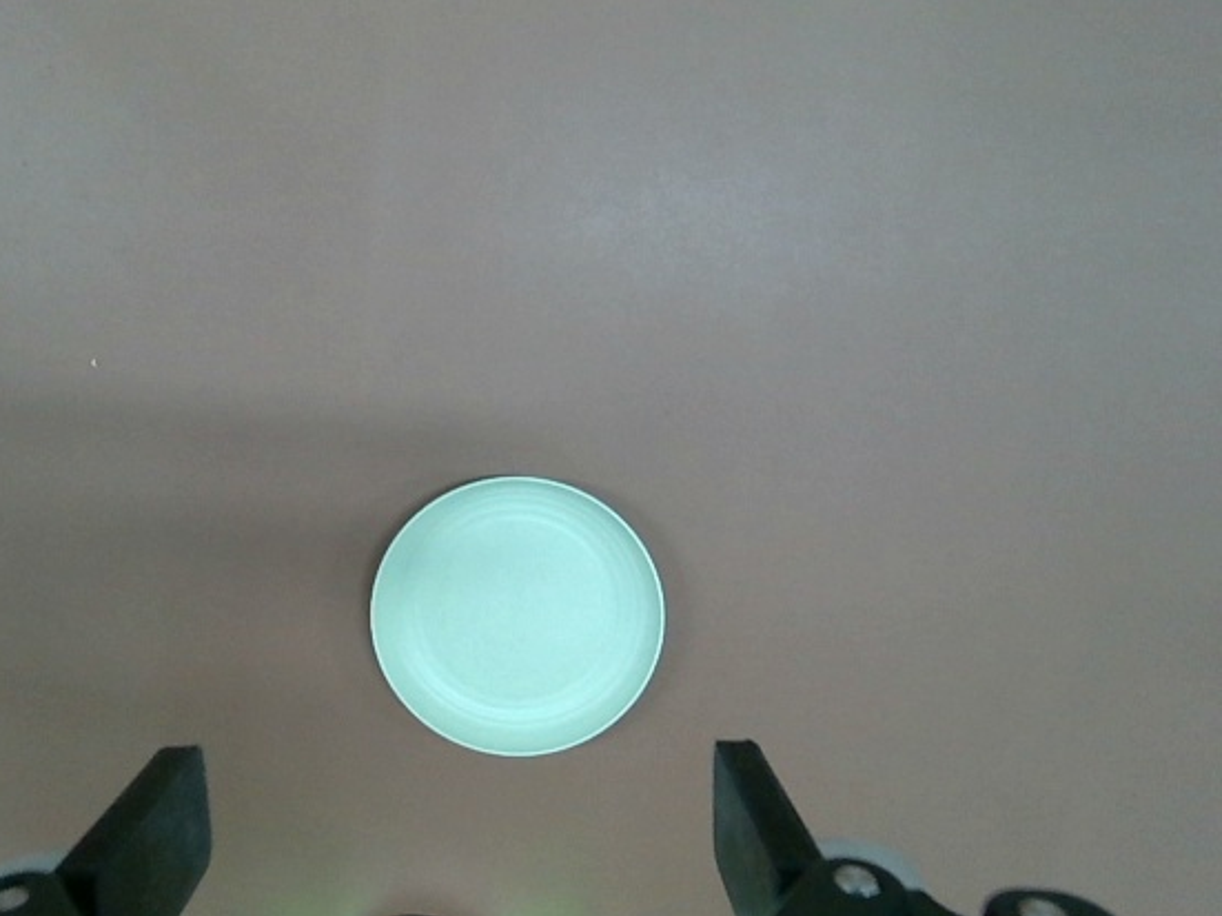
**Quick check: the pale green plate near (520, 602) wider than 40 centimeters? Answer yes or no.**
No

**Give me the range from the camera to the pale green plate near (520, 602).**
66.5 centimeters

